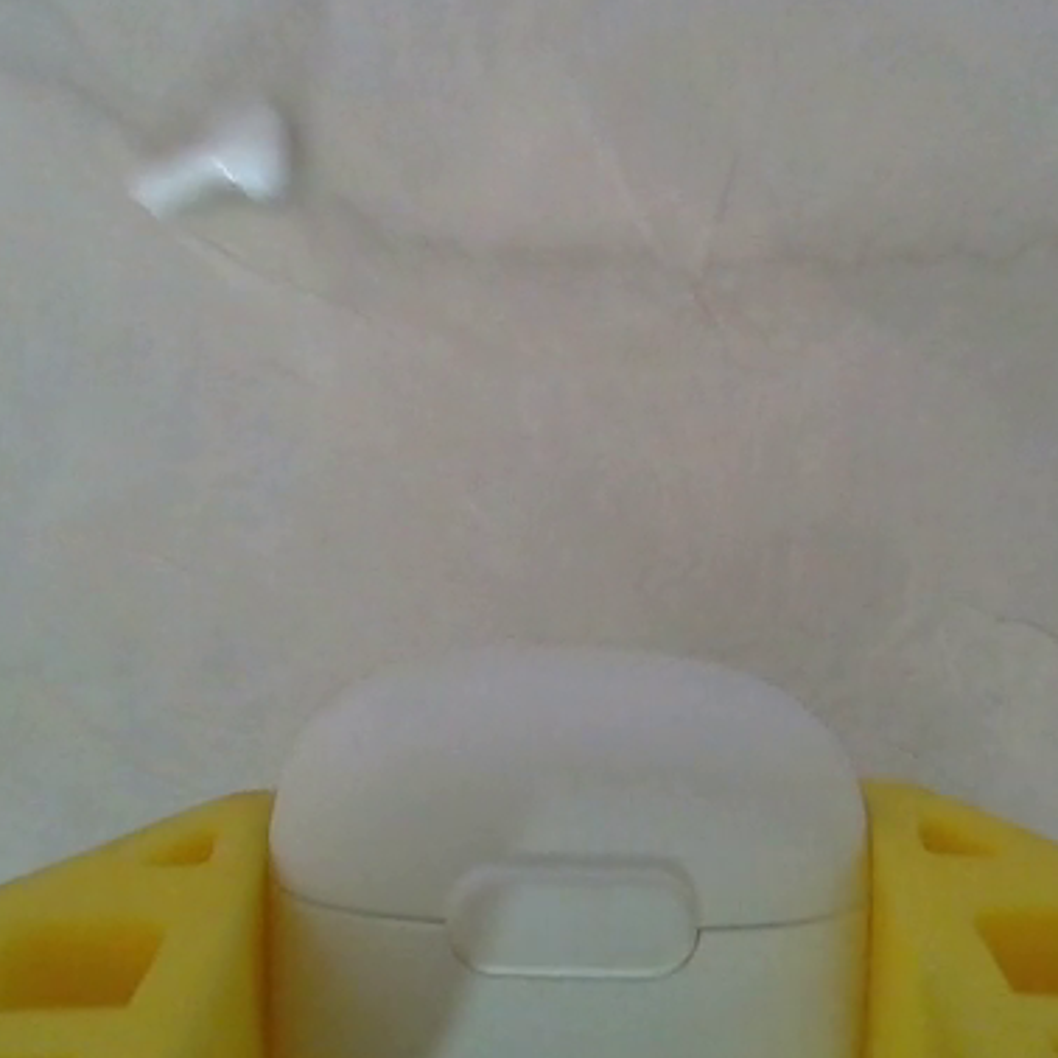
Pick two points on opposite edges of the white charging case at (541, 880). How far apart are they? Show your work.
Actual size: about 4.0 cm
Opposite edges: (272, 880), (860, 880)
Apparent size = 860 - 272 = 588 px
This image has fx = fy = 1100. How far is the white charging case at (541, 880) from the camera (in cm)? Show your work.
Distance from the camera = focal length * actual size / apparent size = 1100 * 4.0 / 588 = 7.5 cm
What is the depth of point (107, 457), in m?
0.210
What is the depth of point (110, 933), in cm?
6.9
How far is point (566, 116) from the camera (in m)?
0.197
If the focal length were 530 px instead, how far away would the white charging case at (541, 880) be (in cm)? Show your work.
Distance from the camera = focal length * actual size / apparent size = 530 * 4.0 / 588 = 3.6 cm
